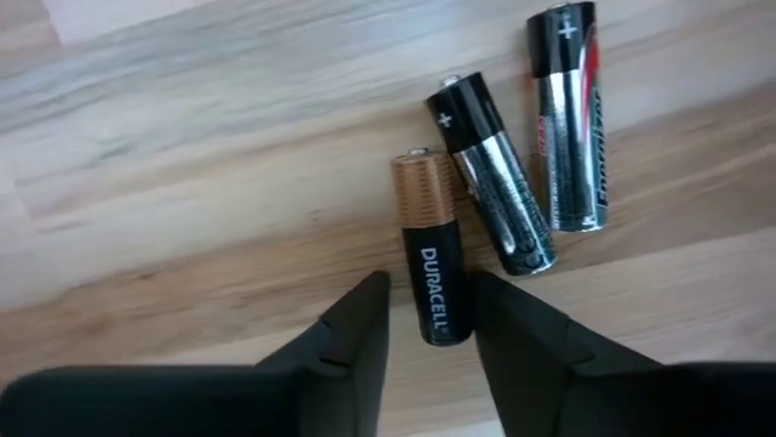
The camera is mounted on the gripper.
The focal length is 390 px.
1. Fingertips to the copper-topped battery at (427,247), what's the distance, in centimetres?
2.0
